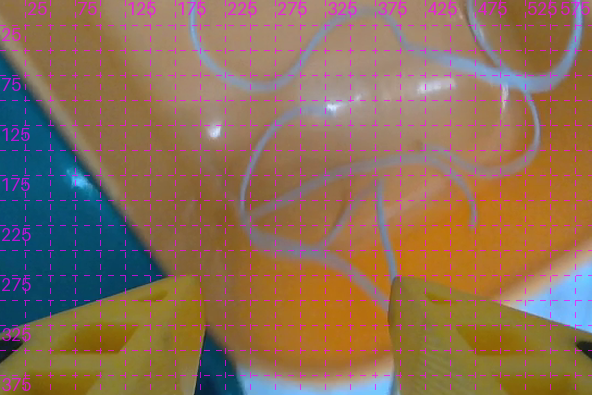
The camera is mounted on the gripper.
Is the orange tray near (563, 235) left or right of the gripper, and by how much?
right 8.7 cm
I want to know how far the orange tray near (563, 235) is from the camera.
13.8 cm
